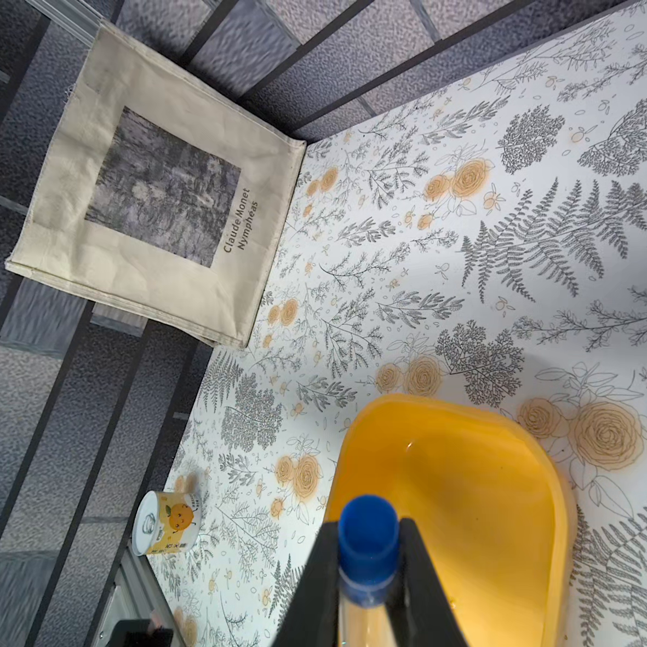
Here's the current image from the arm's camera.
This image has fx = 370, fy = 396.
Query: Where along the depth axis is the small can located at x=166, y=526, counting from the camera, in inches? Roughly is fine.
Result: Around 19 in.
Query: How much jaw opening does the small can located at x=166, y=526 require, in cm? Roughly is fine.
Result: The small can located at x=166, y=526: about 9 cm.
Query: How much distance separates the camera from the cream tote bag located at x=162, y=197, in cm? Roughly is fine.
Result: Estimated at 53 cm.
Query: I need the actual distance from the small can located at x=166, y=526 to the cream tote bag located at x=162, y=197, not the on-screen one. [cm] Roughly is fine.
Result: The distance is about 43 cm.
